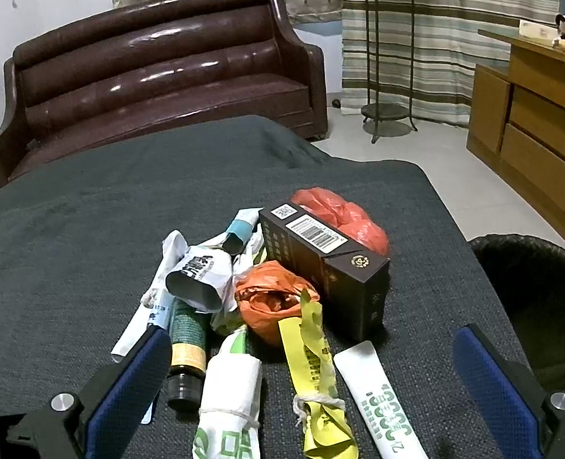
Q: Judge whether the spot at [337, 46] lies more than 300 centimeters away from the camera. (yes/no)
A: no
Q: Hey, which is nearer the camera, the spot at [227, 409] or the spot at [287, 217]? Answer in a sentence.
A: Of the spot at [227, 409] and the spot at [287, 217], the lower depth value goes to the spot at [227, 409].
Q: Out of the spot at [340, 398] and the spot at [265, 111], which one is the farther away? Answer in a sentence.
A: Seen from the camera, of the spot at [340, 398] and the spot at [265, 111] the further one is the spot at [265, 111].
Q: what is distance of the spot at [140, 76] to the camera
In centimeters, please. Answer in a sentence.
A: As far as I can tell, the spot at [140, 76] is 172.4 centimeters from the camera.
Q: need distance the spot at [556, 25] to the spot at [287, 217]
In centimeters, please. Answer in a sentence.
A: The real-world distance between the spot at [556, 25] and the spot at [287, 217] is approximately 146.5 centimeters.
